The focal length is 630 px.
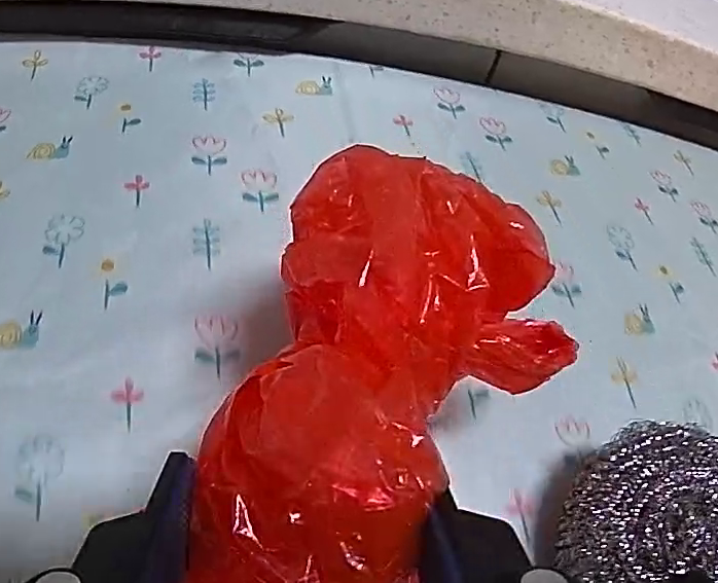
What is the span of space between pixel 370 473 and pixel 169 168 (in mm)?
196

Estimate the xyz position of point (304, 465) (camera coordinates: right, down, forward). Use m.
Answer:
(-0.009, 0.028, 0.100)

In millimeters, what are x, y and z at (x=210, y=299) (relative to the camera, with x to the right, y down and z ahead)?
(-53, 3, 224)

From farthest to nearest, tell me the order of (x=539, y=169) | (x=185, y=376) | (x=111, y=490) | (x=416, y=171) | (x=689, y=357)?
1. (x=539, y=169)
2. (x=689, y=357)
3. (x=185, y=376)
4. (x=111, y=490)
5. (x=416, y=171)

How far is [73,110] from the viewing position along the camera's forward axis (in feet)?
0.89

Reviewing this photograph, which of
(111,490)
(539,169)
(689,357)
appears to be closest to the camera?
(111,490)

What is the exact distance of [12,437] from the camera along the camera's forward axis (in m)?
0.18

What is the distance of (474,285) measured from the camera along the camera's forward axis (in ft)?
0.46

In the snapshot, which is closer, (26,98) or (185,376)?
(185,376)

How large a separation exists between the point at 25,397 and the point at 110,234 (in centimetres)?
7.5

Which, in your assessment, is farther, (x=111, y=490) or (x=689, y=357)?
(x=689, y=357)

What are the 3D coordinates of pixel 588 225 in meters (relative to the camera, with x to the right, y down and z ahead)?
(0.113, -0.032, 0.295)

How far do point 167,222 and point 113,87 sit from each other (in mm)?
96

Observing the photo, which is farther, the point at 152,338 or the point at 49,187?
the point at 49,187

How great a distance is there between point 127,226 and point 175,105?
0.261 ft

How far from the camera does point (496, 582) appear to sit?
0.273 ft

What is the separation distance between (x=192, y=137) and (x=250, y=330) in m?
0.10

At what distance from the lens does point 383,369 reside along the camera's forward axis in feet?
0.41

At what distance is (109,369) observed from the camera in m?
0.20

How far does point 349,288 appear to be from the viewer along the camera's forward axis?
0.421ft

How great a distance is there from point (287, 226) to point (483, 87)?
0.16 m

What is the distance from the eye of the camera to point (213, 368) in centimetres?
20.8

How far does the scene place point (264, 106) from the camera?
11.61 inches
